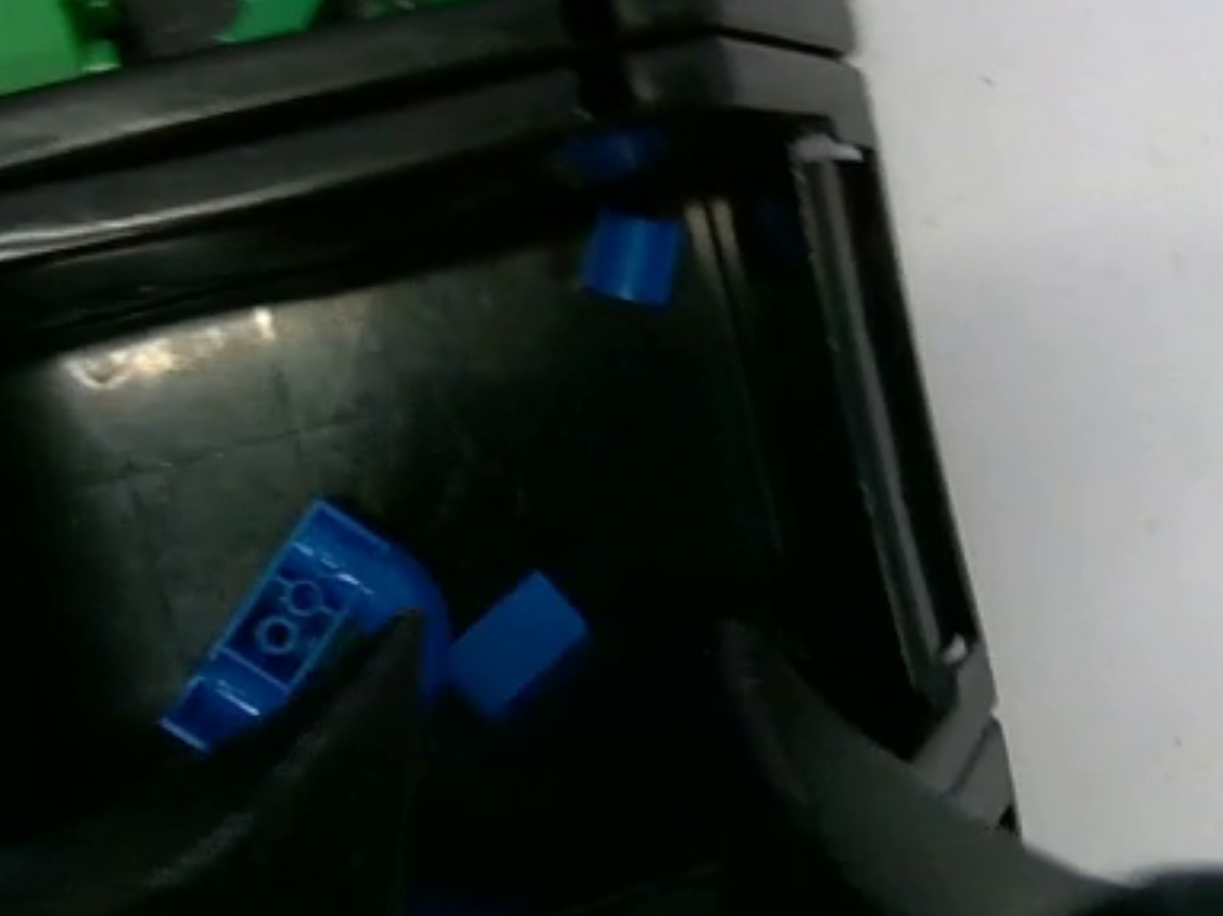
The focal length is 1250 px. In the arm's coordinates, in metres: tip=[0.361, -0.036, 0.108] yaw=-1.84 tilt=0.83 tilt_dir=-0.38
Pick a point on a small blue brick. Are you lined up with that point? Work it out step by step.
Small blue brick: pixel (637, 253)
Spot straight below the gripper: (529, 549)
Offset right in the image ≈ 0.019 m
Offset up in the image ≈ 0.056 m
Image right, in the arm's axes = (cos(yaw), sin(yaw)) = (cos(-1.84), sin(-1.84)) = (-0.266, -0.964)
Image up, in the arm's axes = (-sin(yaw), cos(yaw)) = (0.964, -0.266)
Move = offset right × image right + offset up × image up = 0.019 × (-0.266, -0.964) + 0.056 × (0.964, -0.266) = (0.049, -0.033) m
New position = tip + move = (0.361, -0.036) + (0.049, -0.033) = (0.410, -0.069) m
Length of the move = √(0.049² + (-0.033)²) = 0.059 m
Lined up (within 0.02 m)? 0.059 ≥ 0.02, so no
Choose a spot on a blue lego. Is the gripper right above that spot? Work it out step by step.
Blue lego: pixel (515, 646)
Spot straight below the gripper: (529, 549)
Offset right in the image ≈ -0.003 m
Offset up in the image ≈ -0.018 m
Image right, in the arm's axes = (cos(yaw), sin(yaw)) = (cos(-1.84), sin(-1.84)) = (-0.266, -0.964)
Image up, in the arm's axes = (-sin(yaw), cos(yaw)) = (0.964, -0.266)
Move = offset right × image right + offset up × image up = -0.003 × (-0.266, -0.964) + (-0.018) × (0.964, -0.266) = (-0.017, 0.008) m
New position = tip + move = (0.361, -0.036) + (-0.017, 0.008) = (0.344, -0.028) m
Length of the move = √((-0.017)² + 0.008²) = 0.019 m
Lined up (within 0.02 m)? 0.019 < 0.02, so yes
